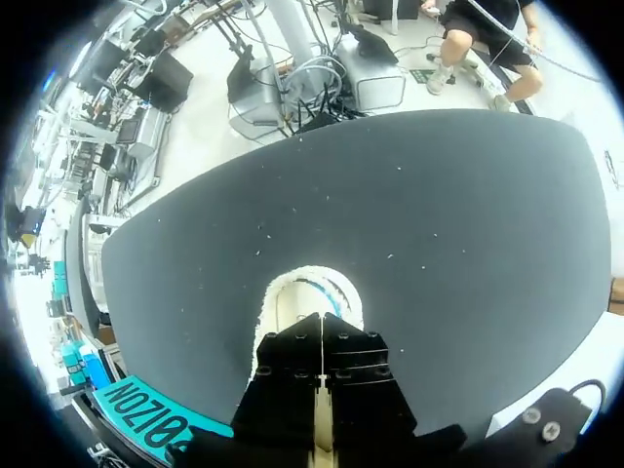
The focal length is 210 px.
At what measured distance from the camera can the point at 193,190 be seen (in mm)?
216

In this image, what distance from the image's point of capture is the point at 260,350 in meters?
0.076

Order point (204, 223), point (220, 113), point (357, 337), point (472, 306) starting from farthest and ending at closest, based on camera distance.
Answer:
point (220, 113), point (204, 223), point (472, 306), point (357, 337)

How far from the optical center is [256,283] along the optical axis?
7.45 inches

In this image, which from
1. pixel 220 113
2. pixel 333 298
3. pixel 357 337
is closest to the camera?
pixel 357 337

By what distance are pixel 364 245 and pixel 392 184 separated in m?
0.059

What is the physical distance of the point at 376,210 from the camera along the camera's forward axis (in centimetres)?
16.9

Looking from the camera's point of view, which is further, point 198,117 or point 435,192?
point 198,117

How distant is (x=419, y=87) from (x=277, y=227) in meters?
1.301

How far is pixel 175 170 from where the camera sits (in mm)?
1161

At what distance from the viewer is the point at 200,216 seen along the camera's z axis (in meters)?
0.210

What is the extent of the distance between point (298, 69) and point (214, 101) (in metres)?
0.992

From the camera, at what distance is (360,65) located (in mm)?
608

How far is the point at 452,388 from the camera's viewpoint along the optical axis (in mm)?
141

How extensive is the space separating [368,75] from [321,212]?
0.774 metres

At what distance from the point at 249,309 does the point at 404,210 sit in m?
0.174

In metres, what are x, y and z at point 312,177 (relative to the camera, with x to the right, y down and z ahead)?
(-0.007, -0.057, 0.182)

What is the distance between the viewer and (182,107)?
123.2 centimetres

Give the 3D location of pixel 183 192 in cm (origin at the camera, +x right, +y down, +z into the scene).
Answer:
(-17.7, -6.2, 22.0)

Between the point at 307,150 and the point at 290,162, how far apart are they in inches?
0.81

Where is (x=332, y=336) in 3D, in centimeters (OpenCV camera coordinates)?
(0.6, 4.4, 8.7)

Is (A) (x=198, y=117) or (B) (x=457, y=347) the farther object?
(A) (x=198, y=117)

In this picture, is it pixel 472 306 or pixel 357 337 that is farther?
pixel 472 306
